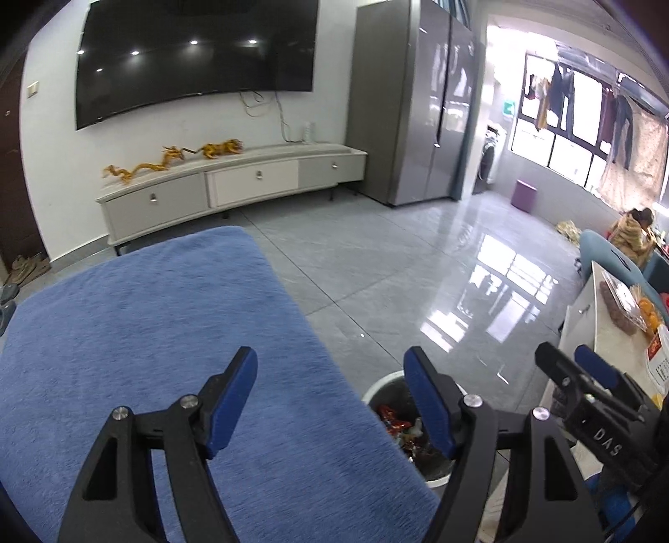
> Where along the depth axis is the low TV cabinet at <233, 187>, counting from the camera? A rough figure will do. Reply in plain English.
I'd estimate 136 centimeters.
> Is the blue cloth at <145, 334> or is pixel <163, 143> the farther one from the camera? Reply in plain English.
pixel <163, 143>
> Which lies at a shorter distance from the camera: the grey fridge at <409, 103> or pixel <205, 84>? Reply in plain English.
Pixel <205, 84>, it seems.
> Pixel <425, 207> closer than 80 centimeters to the lens? Answer yes or no.
no
> How far off is the grey fridge at <409, 103> from the blue cloth at <145, 334>? A rough figure will do. Reply in plain English.
The distance is about 183 centimeters.
> Which has the larger distance to the camera, the bin at <382, 382> or pixel <532, 314>? Reply in plain English.
Pixel <532, 314> is the farther one.
> So how far away from us is pixel <122, 194> in this picture? A rough figure will do. Reply in plain English.
Somewhere near 94 centimeters.
